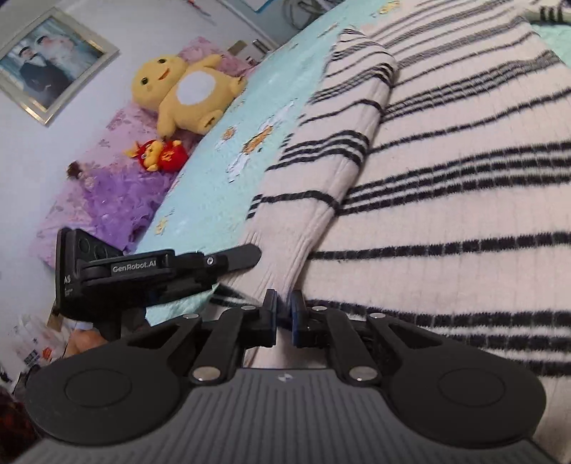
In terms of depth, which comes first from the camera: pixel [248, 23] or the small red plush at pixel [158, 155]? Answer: small red plush at pixel [158, 155]
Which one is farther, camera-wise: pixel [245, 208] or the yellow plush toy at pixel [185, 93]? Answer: yellow plush toy at pixel [185, 93]
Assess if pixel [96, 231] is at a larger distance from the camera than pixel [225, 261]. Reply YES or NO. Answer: YES
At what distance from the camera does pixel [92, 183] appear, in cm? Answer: 103.7
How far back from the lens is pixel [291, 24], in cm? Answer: 188.3
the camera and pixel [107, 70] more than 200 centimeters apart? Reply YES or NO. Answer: NO
